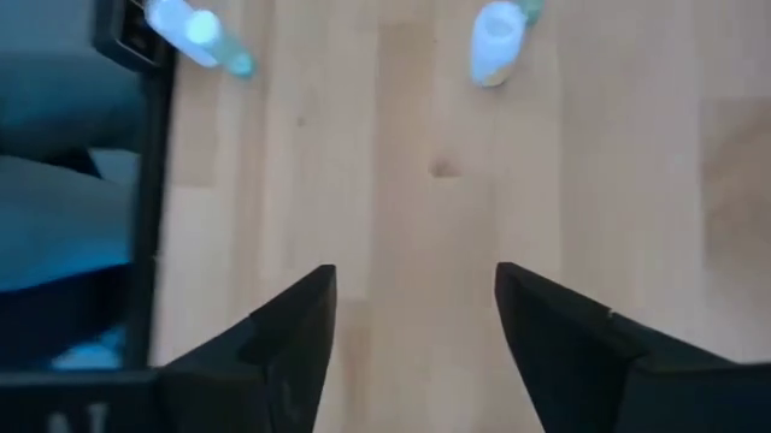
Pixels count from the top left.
In this image, should the gripper shift left or right to widen the gap between itself and the white-capped bottle @ (501, 18)? Format: JSON -> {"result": "left"}
Is the robot's gripper left of the translucent bottle @ (207, 34) in this frame? Format: JSON -> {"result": false}
Is 40 centimeters forward too far, in the sense that the gripper's fingertips would go past the translucent bottle @ (207, 34)? Format: JSON -> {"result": true}
